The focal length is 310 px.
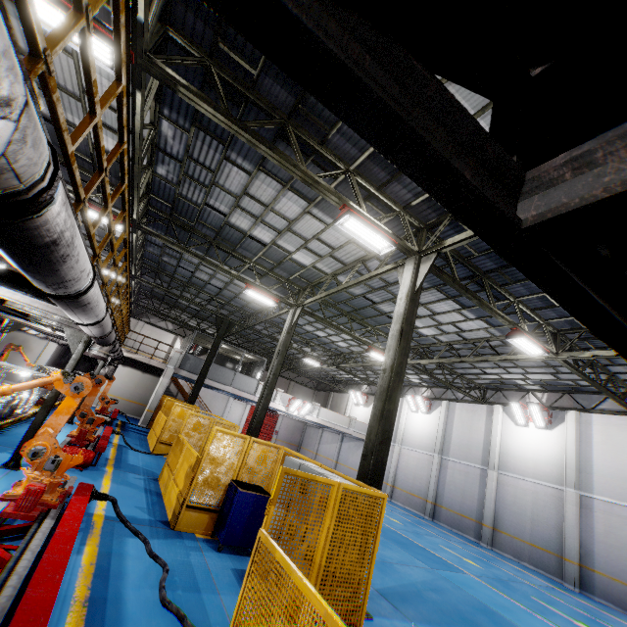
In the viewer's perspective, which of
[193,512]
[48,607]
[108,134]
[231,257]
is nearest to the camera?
[48,607]

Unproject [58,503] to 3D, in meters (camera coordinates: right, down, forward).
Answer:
(-4.37, 3.25, 5.37)

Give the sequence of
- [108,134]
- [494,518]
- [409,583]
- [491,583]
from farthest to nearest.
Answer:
[494,518] → [491,583] → [108,134] → [409,583]

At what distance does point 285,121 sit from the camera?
7238 millimetres

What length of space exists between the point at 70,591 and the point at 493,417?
865 inches

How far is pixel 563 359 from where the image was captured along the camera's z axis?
11.7 metres

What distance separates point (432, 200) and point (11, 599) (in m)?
9.92

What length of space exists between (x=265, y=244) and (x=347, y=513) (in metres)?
10.4

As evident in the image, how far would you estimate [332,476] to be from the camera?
552cm

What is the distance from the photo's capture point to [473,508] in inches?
748

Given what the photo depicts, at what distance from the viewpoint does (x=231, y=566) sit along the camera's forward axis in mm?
6117

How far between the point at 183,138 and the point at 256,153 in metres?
2.21

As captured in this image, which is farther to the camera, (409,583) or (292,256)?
(292,256)

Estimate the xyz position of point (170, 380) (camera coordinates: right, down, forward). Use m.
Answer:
(-14.81, 6.97, 32.56)

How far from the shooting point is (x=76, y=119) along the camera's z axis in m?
9.48

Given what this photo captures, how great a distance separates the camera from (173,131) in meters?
8.77

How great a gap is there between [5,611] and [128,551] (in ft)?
9.29

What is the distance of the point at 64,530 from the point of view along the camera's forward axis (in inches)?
167

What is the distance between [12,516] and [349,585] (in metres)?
5.11

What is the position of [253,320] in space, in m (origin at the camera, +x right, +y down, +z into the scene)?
(-4.58, 0.56, 23.84)

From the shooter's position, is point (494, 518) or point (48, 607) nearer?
point (48, 607)

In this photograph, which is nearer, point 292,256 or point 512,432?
point 292,256

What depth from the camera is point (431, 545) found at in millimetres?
13641
